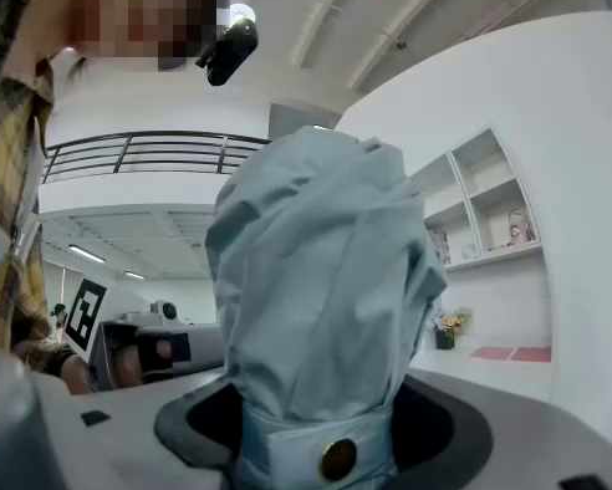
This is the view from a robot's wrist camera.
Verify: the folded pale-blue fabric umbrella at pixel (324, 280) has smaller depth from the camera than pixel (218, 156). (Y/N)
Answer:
Y
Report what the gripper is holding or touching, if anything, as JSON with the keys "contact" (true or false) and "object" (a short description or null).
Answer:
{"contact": true, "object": "bundled pale blue-grey fabric item with a round metallic snap, resembling a folded umbrella"}
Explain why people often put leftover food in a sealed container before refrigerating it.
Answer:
A sealed container helps keep the food from drying out and picking up other smells.
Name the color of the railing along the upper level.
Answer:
The railing is black.
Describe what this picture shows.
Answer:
A wrist-mounted or hand-held gripper camera views a bundled fabric item up close in a white room with an upper balcony, wall shelves, a small flower arrangement and part of a person in a plaid shirt.
